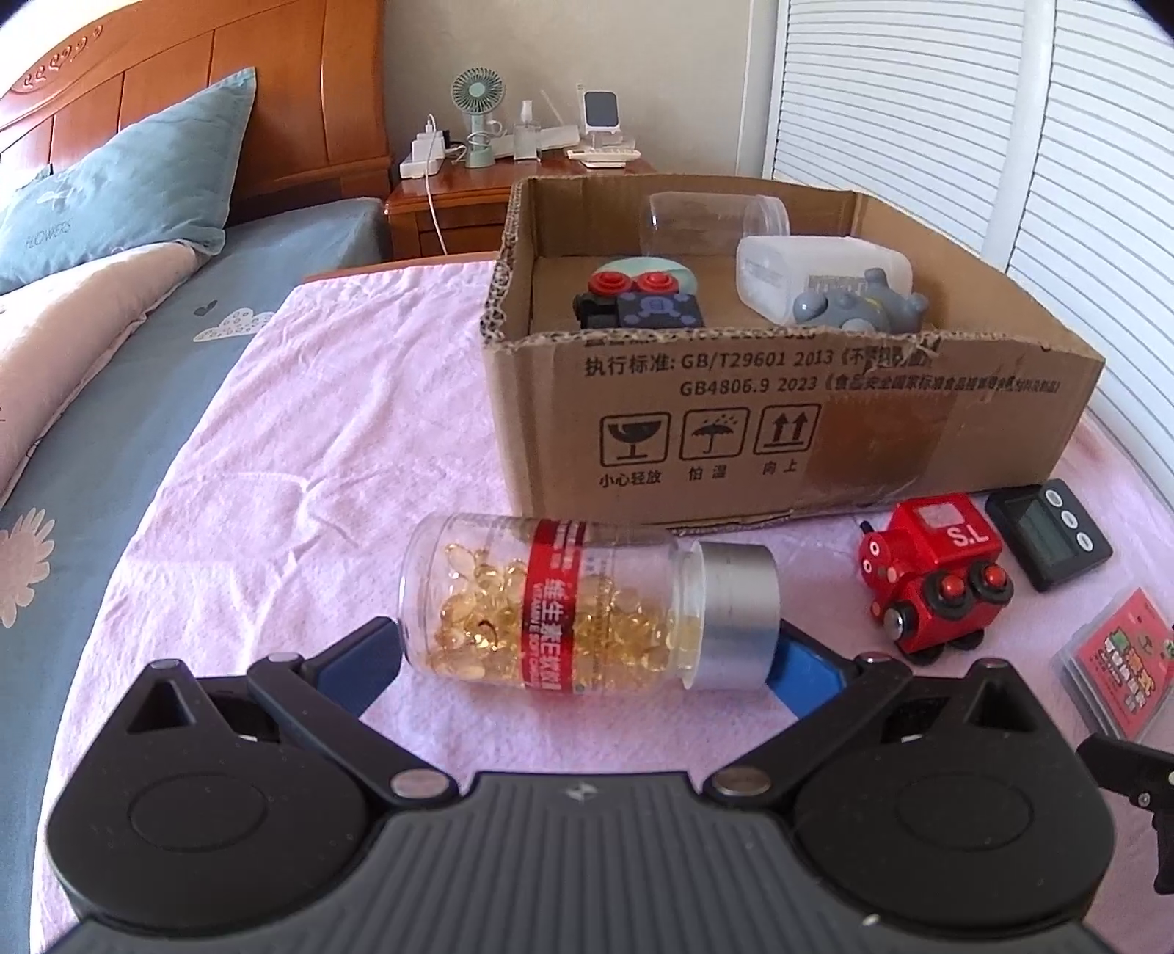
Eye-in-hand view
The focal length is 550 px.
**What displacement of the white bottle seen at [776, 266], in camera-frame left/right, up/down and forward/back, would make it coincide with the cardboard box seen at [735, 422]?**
Left by 0.054 meters; down by 0.094 meters; back by 0.091 meters.

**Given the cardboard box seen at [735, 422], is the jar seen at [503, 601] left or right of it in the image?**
Left.

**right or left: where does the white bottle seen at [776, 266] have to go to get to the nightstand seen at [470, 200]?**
Left.

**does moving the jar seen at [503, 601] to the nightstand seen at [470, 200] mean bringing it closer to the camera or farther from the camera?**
Farther.

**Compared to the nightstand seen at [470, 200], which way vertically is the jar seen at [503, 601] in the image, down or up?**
Down.

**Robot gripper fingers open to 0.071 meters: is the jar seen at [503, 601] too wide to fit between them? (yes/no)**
No.

